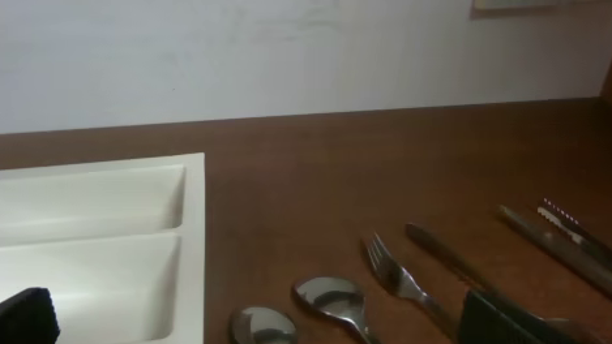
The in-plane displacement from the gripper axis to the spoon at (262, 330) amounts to 0.7 cm right and 16.3 cm down.
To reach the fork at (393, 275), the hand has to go right.
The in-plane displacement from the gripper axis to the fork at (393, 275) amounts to 10.9 cm right and 15.2 cm down.
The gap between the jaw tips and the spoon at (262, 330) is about 21.8 cm.
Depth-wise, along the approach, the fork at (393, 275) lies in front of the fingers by 19.1 cm.
